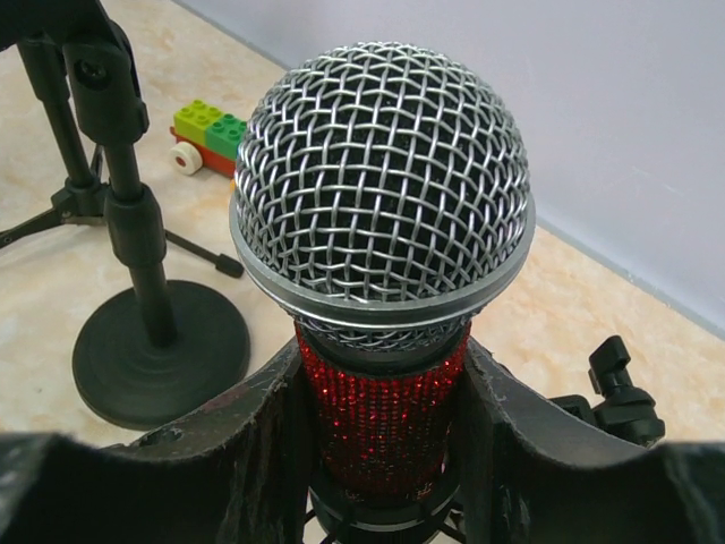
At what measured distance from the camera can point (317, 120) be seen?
3.18 inches

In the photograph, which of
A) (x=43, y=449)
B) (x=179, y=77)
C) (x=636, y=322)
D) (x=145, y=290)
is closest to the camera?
(x=43, y=449)

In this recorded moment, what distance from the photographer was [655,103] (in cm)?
40.7

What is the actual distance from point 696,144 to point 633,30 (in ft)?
0.370

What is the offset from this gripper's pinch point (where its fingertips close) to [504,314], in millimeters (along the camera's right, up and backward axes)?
(117, -16, -273)

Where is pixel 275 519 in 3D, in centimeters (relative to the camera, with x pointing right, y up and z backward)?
(-1.6, -4.6, -9.1)

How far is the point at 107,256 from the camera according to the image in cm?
38.8

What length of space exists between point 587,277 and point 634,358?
3.62 inches

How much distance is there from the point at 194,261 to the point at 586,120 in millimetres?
375

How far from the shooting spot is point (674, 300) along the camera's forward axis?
1.601 ft

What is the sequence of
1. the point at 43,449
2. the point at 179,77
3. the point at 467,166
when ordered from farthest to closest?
1. the point at 179,77
2. the point at 467,166
3. the point at 43,449

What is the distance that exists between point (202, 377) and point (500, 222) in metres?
0.284

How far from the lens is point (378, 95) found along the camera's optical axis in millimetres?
79

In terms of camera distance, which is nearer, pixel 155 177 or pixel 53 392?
pixel 53 392

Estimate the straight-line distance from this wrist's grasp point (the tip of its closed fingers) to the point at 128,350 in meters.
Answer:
0.240

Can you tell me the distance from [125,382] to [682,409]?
1.402ft

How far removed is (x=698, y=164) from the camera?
1.353ft

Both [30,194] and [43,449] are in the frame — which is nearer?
[43,449]

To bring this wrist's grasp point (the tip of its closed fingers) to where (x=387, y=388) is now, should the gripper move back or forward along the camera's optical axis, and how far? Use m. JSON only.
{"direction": "back", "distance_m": 0.045}

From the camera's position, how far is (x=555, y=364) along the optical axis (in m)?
0.398

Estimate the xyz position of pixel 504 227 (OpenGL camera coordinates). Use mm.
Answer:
(25, 8, -84)

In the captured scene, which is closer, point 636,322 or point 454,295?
point 454,295

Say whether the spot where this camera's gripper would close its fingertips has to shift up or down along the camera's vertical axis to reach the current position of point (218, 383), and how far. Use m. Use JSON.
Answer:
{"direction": "down", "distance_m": 0.051}

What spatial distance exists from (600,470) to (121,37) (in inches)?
8.03

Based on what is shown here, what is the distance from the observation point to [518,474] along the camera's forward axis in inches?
2.85

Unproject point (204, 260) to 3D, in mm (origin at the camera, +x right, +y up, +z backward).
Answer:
(-125, 9, -402)

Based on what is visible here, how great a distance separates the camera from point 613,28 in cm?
39.6
